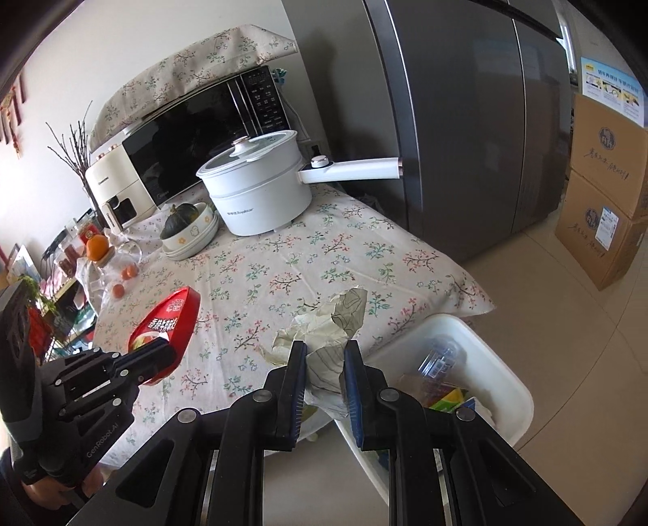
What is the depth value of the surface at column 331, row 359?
Approximately 121 mm.

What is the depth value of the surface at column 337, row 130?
Approximately 739 mm.

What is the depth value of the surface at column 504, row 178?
Approximately 509 mm.

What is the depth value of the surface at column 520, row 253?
Approximately 672 mm.

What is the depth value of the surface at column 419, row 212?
Approximately 516 mm.

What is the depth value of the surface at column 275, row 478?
Approximately 436 mm.

